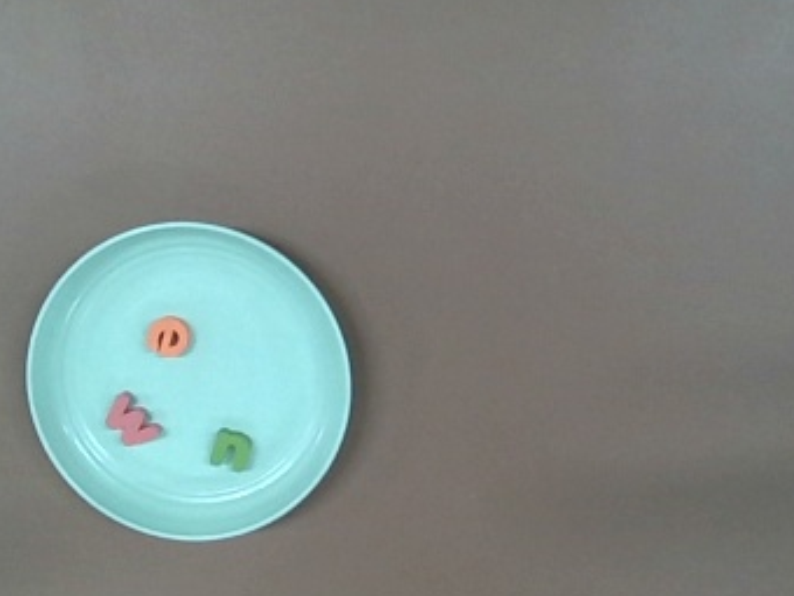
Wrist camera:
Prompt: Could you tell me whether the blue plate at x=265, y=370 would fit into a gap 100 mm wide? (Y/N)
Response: N

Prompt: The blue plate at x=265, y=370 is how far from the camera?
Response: I'd say 0.560 m.

